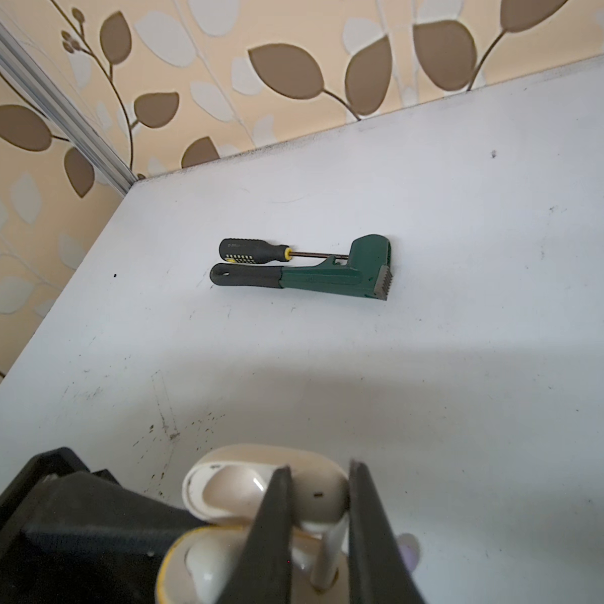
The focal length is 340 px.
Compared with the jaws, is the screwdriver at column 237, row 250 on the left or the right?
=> left
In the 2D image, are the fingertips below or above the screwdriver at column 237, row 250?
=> below
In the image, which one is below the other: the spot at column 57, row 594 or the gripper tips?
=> the spot at column 57, row 594
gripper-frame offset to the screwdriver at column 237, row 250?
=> left 9.4 cm, then down 4.7 cm, then forward 32.0 cm
